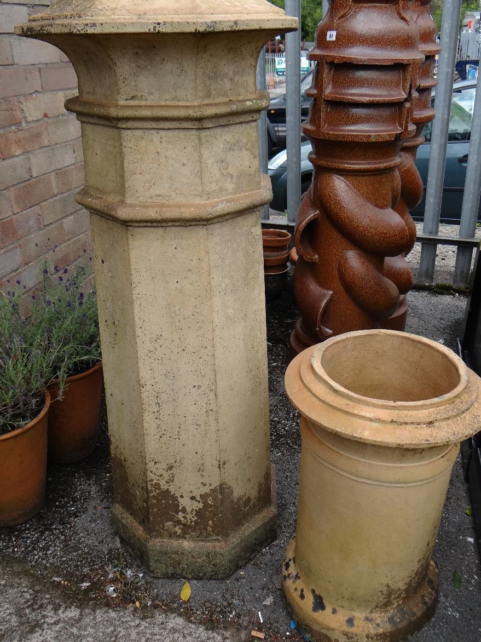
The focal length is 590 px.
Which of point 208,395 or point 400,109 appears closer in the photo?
point 208,395

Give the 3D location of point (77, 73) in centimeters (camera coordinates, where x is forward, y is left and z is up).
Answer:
(176, 49, 74)

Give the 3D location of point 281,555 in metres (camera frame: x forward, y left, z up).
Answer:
(2.35, -0.16, -0.92)

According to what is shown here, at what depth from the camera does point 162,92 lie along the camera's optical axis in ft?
5.26

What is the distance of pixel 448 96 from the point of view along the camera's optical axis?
4.13m

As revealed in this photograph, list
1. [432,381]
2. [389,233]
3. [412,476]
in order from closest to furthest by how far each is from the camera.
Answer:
[412,476], [432,381], [389,233]

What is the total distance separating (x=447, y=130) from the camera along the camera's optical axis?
415 cm

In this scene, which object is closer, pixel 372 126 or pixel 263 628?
pixel 263 628

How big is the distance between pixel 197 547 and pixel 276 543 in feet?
1.22

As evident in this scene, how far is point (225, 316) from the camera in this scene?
1891mm

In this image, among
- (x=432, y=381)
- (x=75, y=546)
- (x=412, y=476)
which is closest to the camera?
(x=412, y=476)

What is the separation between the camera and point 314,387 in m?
1.75

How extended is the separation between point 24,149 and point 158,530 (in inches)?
78.8

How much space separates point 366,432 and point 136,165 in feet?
3.22

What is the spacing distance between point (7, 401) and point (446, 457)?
164 cm

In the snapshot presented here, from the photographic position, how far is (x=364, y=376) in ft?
6.93

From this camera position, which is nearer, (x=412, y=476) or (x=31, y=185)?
(x=412, y=476)

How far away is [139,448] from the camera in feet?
6.83

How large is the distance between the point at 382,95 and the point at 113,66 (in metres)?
1.52

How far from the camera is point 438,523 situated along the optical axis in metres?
1.88

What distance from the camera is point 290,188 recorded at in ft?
15.1

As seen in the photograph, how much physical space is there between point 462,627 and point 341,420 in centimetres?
102

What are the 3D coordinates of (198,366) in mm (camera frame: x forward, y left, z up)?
(1908, 134, -147)
